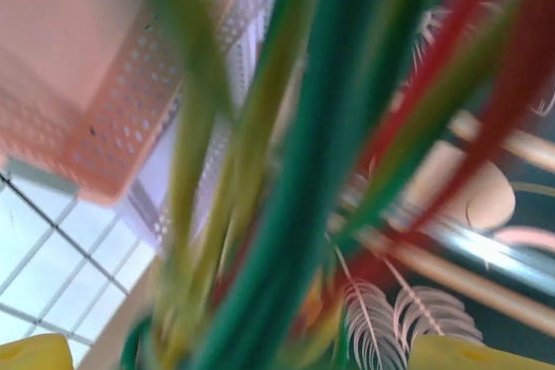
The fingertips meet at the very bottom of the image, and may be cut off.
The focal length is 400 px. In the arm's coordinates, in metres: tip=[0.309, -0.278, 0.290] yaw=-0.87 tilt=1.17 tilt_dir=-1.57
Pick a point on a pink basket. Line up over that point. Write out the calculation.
Pink basket: at (33, 75)
Spot straight below the gripper: left of the image
Offset right in the image ≈ 0.126 m
Offset up in the image ≈ -0.144 m
Image right, in the arm's axes = (cos(yaw), sin(yaw)) = (cos(-0.87), sin(-0.87)) = (0.645, -0.764)
Image up, in the arm's axes = (-sin(yaw), cos(yaw)) = (0.764, 0.645)
Move = offset right × image right + offset up × image up = 0.126 × (0.645, -0.764) + (-0.144) × (0.764, 0.645) = (-0.029, -0.189) m
Target = tip + move = (0.309, -0.278) + (-0.029, -0.189) = (0.280, -0.467) m
Distance to move = √((-0.029)² + (-0.189)²) = 0.191 m
Lined up before the move (within 0.02 m)? 0.191 ≥ 0.02, so no
